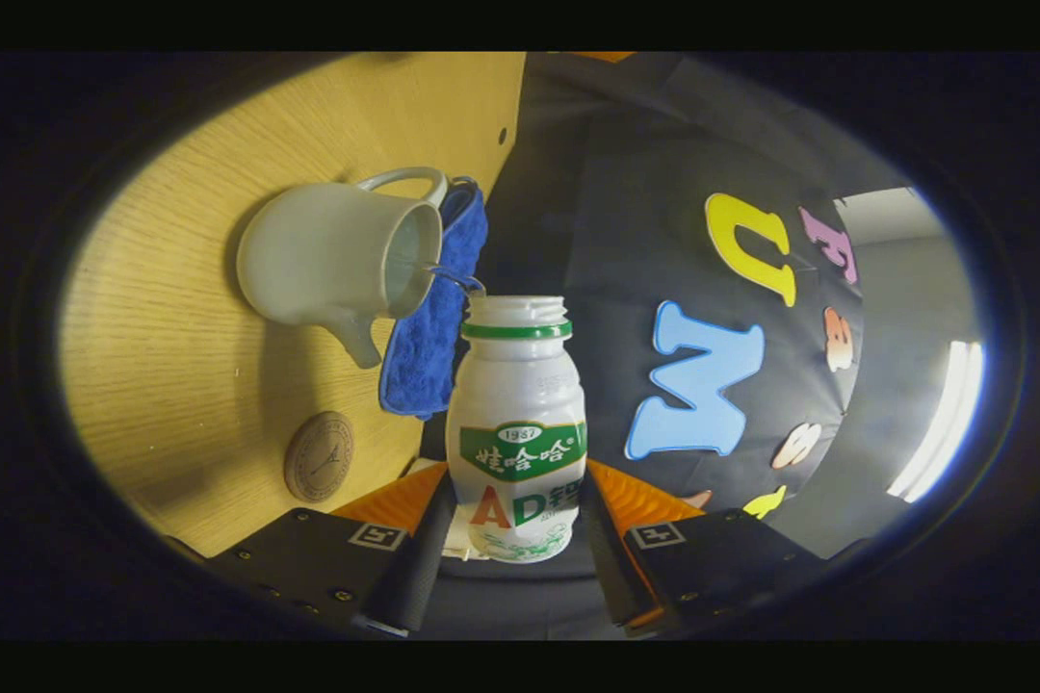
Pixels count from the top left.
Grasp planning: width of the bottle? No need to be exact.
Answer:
0.05 m
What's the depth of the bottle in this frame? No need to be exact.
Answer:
0.10 m
